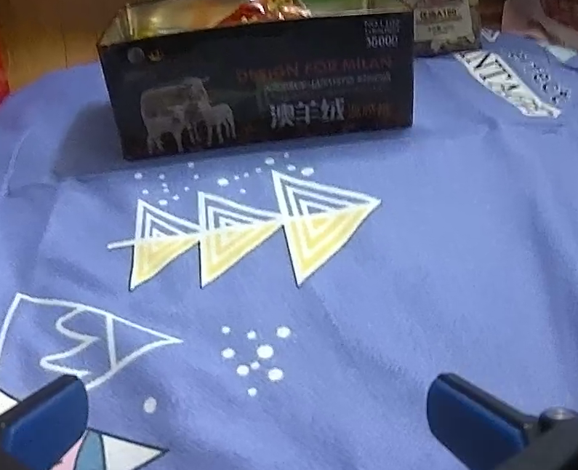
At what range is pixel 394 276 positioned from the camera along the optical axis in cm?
25.3

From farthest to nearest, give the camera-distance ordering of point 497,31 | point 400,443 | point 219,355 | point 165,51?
point 497,31 → point 165,51 → point 219,355 → point 400,443

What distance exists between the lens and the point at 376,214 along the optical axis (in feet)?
0.947

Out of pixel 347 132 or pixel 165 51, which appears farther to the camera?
pixel 347 132

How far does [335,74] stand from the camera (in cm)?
33.5

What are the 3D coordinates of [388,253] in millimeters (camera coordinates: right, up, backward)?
(49, -9, -266)

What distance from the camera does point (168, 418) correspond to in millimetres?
198

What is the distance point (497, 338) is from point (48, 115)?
0.375 m

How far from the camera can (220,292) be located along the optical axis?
25.0cm

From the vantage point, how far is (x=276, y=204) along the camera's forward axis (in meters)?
0.301

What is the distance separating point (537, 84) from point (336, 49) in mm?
193

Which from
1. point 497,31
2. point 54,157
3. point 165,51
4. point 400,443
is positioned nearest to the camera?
point 400,443

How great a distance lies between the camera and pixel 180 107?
333 millimetres

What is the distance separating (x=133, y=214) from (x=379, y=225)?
13.7 centimetres

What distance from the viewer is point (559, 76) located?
1.351 ft

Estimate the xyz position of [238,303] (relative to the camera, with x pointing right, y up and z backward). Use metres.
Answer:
(-0.023, -0.031, -0.246)

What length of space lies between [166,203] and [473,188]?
0.582ft

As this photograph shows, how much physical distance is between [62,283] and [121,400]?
0.273 ft

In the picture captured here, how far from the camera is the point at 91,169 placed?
33.9cm

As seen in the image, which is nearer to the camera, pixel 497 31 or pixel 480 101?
pixel 480 101

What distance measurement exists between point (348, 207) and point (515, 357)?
12.4cm

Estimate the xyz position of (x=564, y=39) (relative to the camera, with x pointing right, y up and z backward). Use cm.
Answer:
(28.3, 20.1, -47.7)

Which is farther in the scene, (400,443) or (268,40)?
(268,40)
